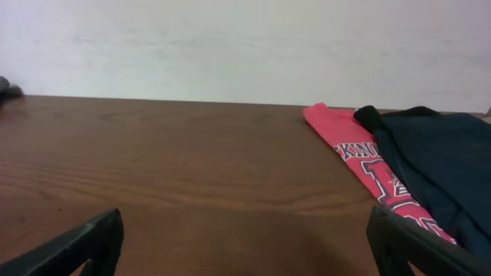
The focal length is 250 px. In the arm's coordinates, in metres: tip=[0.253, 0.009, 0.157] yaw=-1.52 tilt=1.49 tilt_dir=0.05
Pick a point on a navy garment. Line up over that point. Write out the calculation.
Navy garment: at (433, 144)
Going straight down, the gripper lands: below the picture
Gap right in the picture ≈ 0.299 m
Gap up in the picture ≈ 0.270 m
Picture right, in the arm's axes = (cos(yaw), sin(yaw)) = (cos(-1.52), sin(-1.52)) = (0.051, -0.999)
Picture up, in the arm's axes = (-sin(yaw), cos(yaw)) = (0.999, 0.051)
Move = gap right * picture right + gap up * picture up = 0.299 * (0.051, -0.999) + 0.270 * (0.999, 0.051) = (0.285, -0.285) m
New position = tip + move = (0.253, 0.009) + (0.285, -0.285) = (0.538, -0.276) m
Length of the move = sqrt(0.285^2 + (-0.285)^2) = 0.403 m
Lined up before the move (within 0.02 m)? 0.403 >= 0.02, so no
